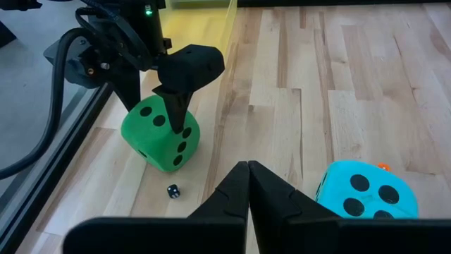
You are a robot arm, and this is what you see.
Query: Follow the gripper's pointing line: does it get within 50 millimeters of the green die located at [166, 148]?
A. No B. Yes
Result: A
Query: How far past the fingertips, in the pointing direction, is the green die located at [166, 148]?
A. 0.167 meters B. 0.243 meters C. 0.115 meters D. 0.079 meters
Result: A
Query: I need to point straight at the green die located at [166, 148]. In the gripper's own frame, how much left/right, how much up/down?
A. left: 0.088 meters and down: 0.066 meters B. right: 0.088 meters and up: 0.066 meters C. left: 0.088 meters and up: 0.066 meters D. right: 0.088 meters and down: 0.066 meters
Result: A
